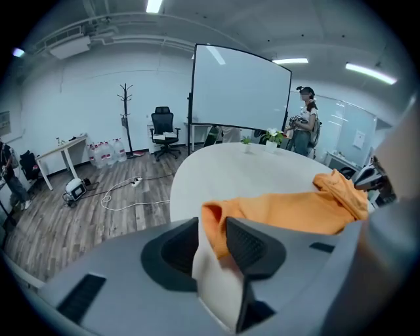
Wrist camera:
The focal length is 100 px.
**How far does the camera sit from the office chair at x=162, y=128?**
6.8 ft

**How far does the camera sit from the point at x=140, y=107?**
5.9 ft

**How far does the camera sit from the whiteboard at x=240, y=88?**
2.8 ft

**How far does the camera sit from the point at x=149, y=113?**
6.5 ft

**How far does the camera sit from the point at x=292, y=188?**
0.8 ft

